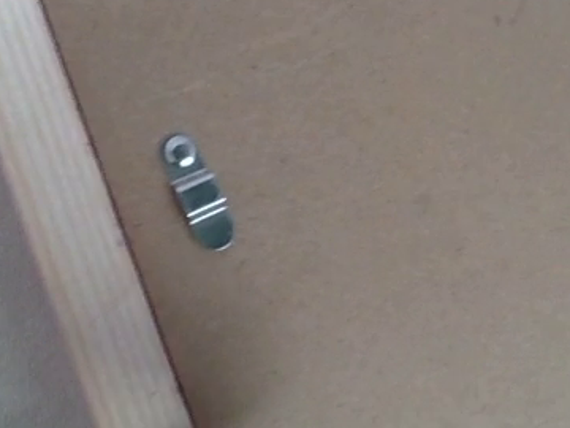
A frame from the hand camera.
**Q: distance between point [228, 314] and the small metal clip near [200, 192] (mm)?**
26 millimeters

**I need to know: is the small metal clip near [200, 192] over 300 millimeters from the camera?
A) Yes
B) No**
B) No

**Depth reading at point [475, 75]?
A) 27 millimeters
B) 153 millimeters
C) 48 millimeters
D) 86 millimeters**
B) 153 millimeters

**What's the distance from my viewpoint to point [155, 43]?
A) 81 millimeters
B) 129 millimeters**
B) 129 millimeters

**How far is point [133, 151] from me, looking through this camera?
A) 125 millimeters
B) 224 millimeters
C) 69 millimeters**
A) 125 millimeters

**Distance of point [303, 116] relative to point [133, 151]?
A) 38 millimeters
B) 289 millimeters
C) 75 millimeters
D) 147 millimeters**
A) 38 millimeters

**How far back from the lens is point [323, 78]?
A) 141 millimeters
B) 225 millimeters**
A) 141 millimeters

